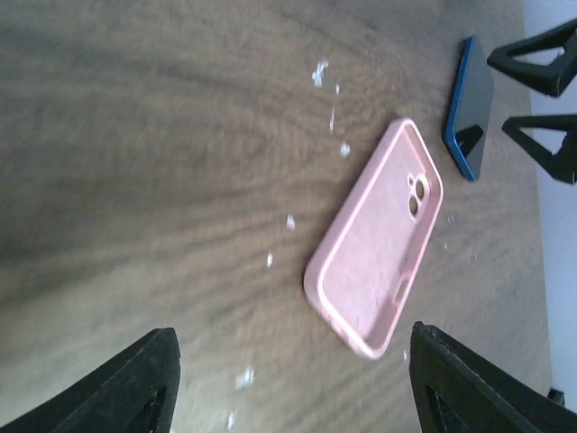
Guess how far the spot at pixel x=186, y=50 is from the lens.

Around 0.143 m

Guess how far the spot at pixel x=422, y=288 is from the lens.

Around 0.273 m

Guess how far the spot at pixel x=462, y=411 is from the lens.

Around 0.068 m

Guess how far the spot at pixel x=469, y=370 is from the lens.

Around 0.066 m

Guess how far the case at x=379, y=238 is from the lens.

Around 0.227 m

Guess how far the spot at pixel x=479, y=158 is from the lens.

Around 0.345 m

